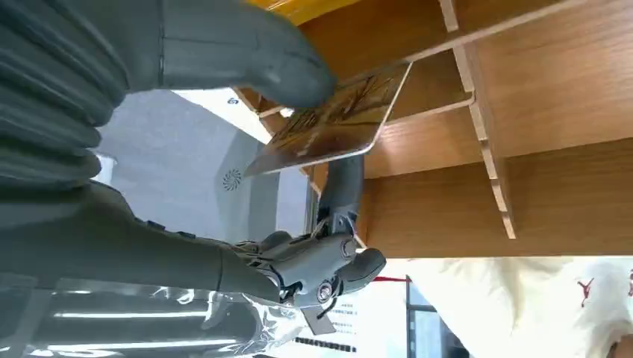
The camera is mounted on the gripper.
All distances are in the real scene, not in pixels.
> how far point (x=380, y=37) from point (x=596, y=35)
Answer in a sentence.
The Euclidean distance from point (x=380, y=37) to point (x=596, y=35) measures 95 millimeters.
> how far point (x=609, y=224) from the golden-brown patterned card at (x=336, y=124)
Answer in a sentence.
The Euclidean distance from point (x=609, y=224) to the golden-brown patterned card at (x=336, y=124) measures 156 millimeters.
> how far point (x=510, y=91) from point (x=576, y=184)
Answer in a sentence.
The Euclidean distance from point (x=510, y=91) to point (x=576, y=184) measures 65 millimeters.
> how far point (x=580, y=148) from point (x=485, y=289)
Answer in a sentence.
The Euclidean distance from point (x=580, y=148) to point (x=485, y=289) measures 500 millimeters.
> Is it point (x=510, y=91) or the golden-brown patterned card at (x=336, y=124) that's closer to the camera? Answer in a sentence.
From the camera's viewpoint, the closer of point (x=510, y=91) and the golden-brown patterned card at (x=336, y=124) is the golden-brown patterned card at (x=336, y=124).
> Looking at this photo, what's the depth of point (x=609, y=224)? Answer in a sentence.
In camera coordinates, point (x=609, y=224) has a depth of 162 millimeters.
